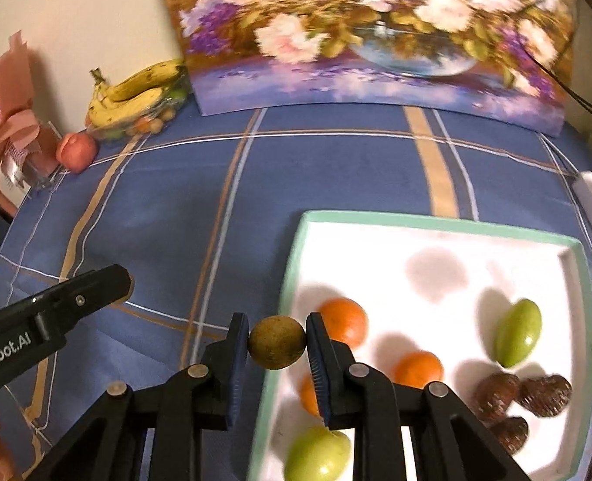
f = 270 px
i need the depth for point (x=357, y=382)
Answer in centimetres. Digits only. 7.2
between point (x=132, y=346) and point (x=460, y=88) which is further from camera point (x=460, y=88)
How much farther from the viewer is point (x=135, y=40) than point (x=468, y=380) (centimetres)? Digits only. 15.7
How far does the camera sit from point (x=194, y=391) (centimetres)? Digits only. 6.6
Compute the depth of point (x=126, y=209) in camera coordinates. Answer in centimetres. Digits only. 28.2
